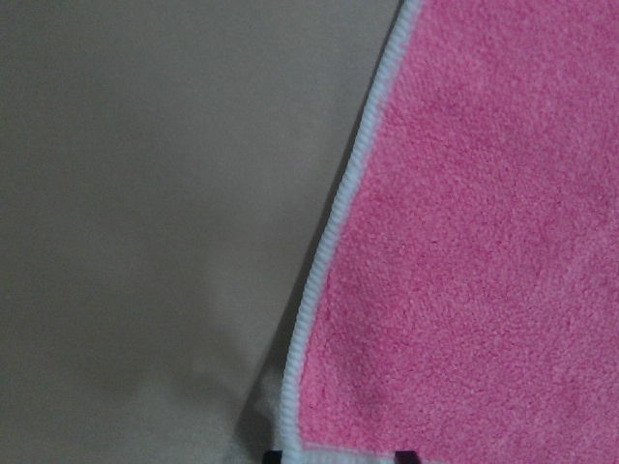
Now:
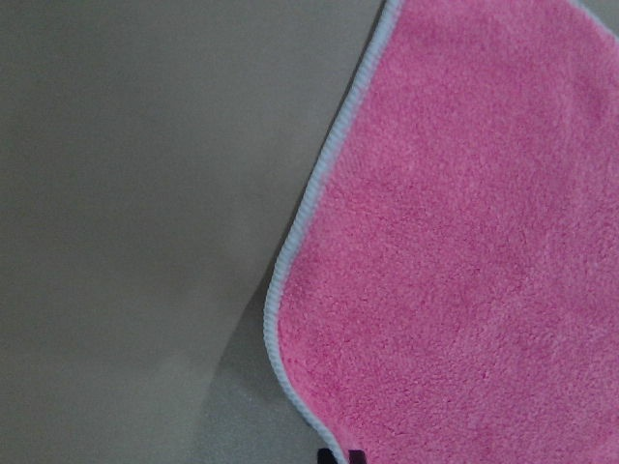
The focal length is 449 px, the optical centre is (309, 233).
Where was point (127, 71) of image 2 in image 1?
out of view
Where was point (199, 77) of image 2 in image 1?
out of view
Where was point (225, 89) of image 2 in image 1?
out of view
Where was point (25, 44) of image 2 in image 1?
out of view
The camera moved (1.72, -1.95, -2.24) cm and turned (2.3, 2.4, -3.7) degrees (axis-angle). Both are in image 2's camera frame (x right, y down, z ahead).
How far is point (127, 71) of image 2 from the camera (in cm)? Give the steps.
Same point in image 1: out of view, so can't triangulate
Depth: about 17.3 cm
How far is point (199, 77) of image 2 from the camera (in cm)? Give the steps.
Same point in image 1: out of view, so can't triangulate
Depth: about 18.1 cm
